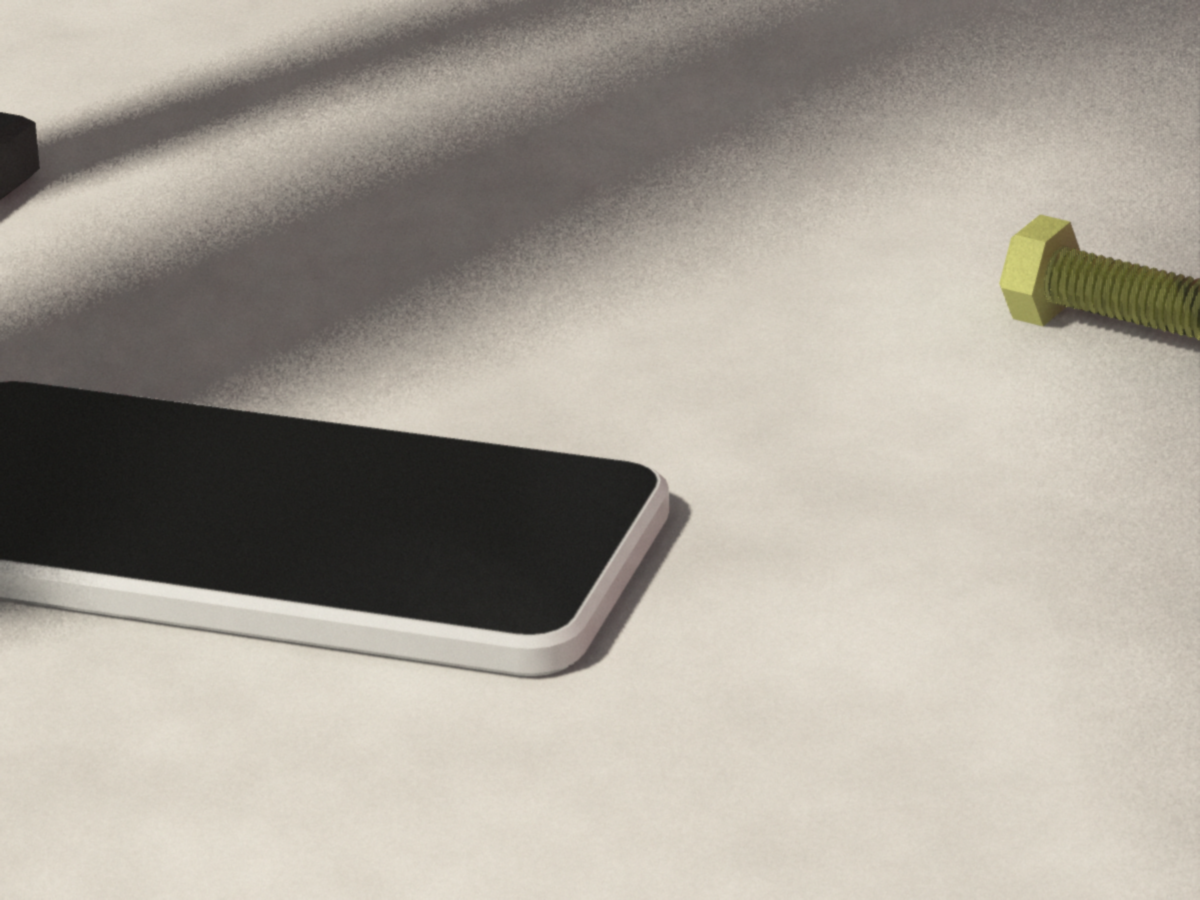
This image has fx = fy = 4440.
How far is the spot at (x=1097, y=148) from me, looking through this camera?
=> 38 in
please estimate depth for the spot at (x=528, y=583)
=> 31 in
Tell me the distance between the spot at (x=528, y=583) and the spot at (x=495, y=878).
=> 3 in
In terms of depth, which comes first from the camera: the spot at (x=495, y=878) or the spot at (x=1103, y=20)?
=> The spot at (x=495, y=878)
